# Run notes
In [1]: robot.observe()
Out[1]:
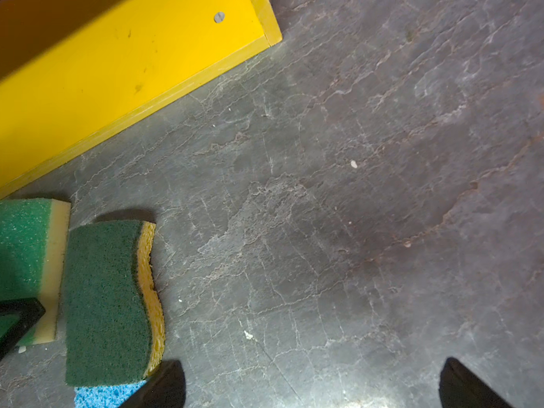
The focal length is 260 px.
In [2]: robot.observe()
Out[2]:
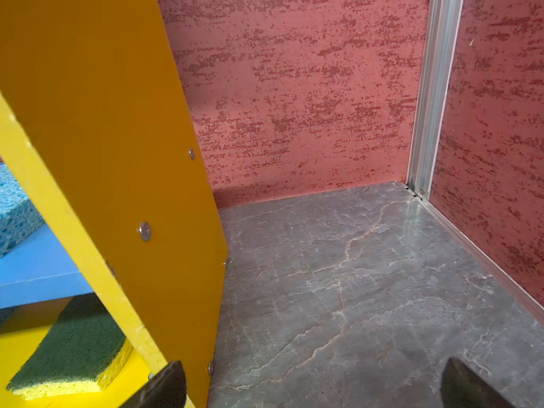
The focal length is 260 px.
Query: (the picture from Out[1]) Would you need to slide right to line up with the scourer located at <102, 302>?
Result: No
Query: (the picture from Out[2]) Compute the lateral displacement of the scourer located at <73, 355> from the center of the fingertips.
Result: 18.4 centimeters left
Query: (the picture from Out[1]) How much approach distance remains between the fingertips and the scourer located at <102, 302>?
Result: Around 8.9 centimeters
